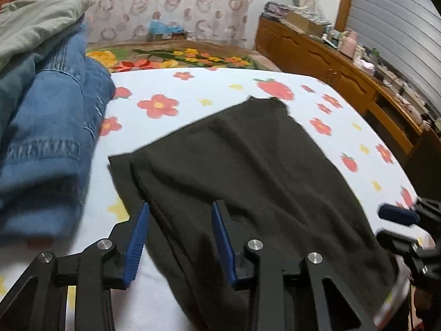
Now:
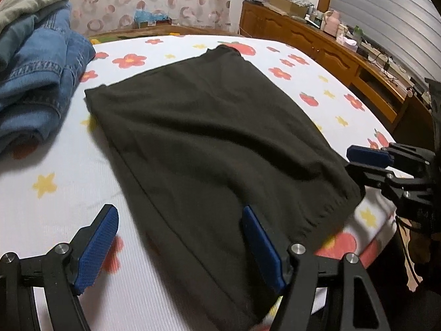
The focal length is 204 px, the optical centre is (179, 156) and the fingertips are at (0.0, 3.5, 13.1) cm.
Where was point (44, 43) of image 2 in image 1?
[51, 101]
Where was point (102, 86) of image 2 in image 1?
[129, 155]
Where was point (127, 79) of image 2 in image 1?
[160, 139]
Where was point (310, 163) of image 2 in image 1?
[354, 251]
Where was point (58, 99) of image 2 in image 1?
[78, 184]
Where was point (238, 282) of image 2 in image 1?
out of view
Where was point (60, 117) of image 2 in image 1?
[82, 202]
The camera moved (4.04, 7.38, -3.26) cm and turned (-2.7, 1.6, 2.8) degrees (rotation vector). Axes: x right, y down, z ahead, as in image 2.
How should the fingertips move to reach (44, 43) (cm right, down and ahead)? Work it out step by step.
Match in image 1: (51, 101)
Lens distortion: too large to triangulate
Depth by eye ≈ 14.5 cm
Right of the camera ≈ -13.4 cm
Down from the camera ≈ -11.2 cm
From the fingertips = (right, down, depth) - fingertips = (-13.4, -11.2, 14.5) - (0.0, 3.5, 13.1) = (-13.4, -14.7, 1.4) cm
Is that point where the fingertips would close? no
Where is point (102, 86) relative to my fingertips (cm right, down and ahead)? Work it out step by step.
Match in image 1: (129, 155)
Lens distortion: too large to triangulate
Depth by eye ≈ 22.0 cm
Right of the camera ≈ -9.2 cm
Down from the camera ≈ -8.3 cm
From the fingertips = (right, down, depth) - fingertips = (-9.2, -8.3, 22.0) - (0.0, 3.5, 13.1) = (-9.2, -11.8, 8.9) cm
Is that point where the fingertips would close? no
